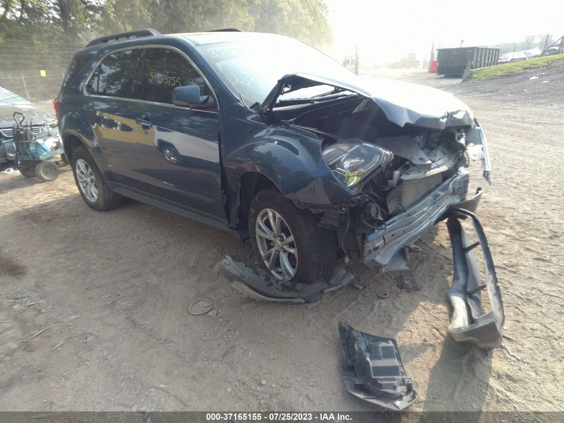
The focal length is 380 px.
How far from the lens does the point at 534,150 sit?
6371 mm

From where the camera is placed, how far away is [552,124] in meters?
8.06

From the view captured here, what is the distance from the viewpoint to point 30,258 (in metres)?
4.22

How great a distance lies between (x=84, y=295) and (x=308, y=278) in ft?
6.88

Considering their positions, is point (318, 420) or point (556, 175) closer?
point (318, 420)

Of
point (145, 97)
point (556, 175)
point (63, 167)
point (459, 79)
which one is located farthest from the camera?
point (459, 79)

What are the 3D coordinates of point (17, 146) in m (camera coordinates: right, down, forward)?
(-4.75, -1.17, 6.86)

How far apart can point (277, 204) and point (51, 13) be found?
2572 centimetres

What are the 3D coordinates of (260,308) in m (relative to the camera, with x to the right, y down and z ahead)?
(-0.17, 0.79, 3.11)

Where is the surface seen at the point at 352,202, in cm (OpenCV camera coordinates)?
(47, -6, 255)

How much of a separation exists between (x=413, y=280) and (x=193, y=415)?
203cm

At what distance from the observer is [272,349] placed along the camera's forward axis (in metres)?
2.70

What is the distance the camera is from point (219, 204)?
341 cm

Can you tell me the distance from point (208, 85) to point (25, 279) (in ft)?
8.74

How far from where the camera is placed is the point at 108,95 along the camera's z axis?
443 centimetres

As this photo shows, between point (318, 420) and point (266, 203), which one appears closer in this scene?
point (318, 420)

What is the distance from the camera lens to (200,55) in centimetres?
342

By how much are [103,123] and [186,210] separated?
160 centimetres

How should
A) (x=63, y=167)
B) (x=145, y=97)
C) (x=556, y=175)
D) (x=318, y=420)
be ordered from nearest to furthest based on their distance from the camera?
(x=318, y=420)
(x=145, y=97)
(x=556, y=175)
(x=63, y=167)

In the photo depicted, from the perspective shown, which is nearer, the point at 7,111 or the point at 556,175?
the point at 556,175

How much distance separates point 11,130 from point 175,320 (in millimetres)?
7234

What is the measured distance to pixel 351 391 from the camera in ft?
7.38

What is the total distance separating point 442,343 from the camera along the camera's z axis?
2607 mm
